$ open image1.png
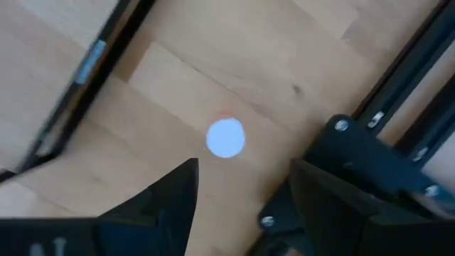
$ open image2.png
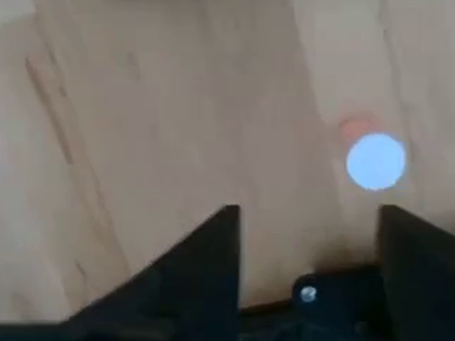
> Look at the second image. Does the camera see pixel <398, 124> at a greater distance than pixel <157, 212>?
Nope
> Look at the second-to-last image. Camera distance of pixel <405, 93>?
19.6cm
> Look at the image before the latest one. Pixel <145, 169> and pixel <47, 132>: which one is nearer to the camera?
Pixel <47, 132>
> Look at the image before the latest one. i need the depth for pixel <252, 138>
22.2cm
